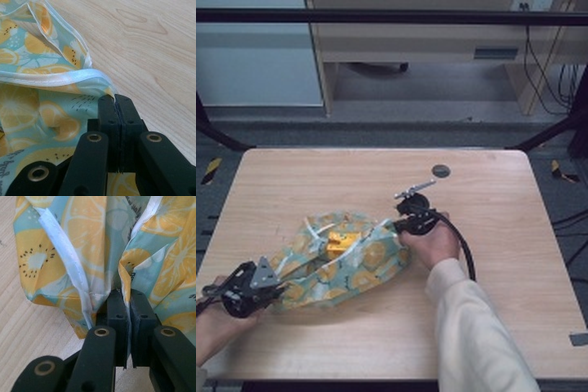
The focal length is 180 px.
1. Order pixel (131, 261) and pixel (12, 241) by distance to the camera: which is closest?
pixel (131, 261)
2. Order pixel (166, 331) and pixel (152, 279) by distance to the camera: which is closest?
pixel (166, 331)
3. Order pixel (159, 312) and pixel (33, 310) by distance to the camera: which is closest?
pixel (159, 312)
4. How far away from the viewer does the white-trimmed hem at (68, 257) sit?
Approximately 9.0 cm.
5. Looking at this photo, what's the depth of pixel (168, 302)?
Its depth is about 9.7 cm.
